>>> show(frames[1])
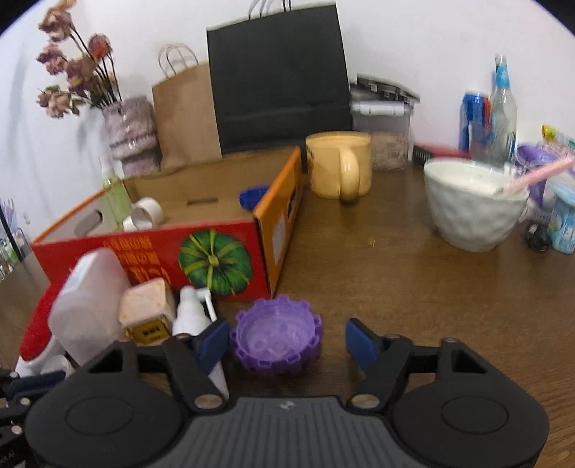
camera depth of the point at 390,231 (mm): 273
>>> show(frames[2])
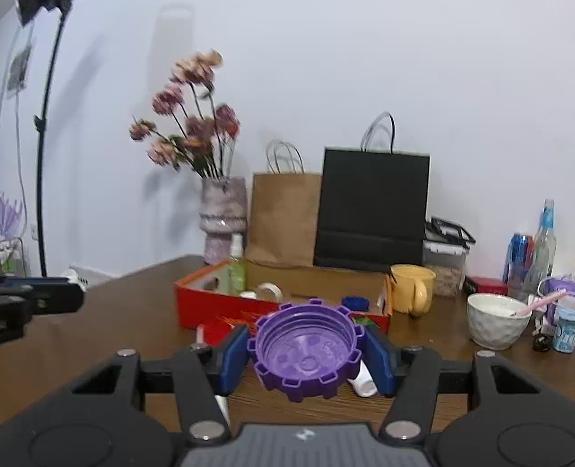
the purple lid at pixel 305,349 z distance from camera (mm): 131
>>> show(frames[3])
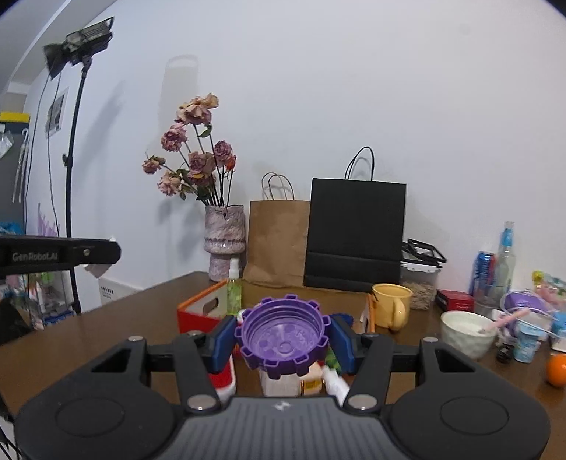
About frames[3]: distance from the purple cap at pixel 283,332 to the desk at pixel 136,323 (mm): 514
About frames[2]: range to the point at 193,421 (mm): 58
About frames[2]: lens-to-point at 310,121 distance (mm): 890
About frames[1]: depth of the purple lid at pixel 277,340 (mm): 143
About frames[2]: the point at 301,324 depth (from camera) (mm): 140
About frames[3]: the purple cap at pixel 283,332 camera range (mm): 131
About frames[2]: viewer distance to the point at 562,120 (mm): 637
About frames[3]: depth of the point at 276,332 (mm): 132
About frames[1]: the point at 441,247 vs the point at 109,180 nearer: point at 441,247
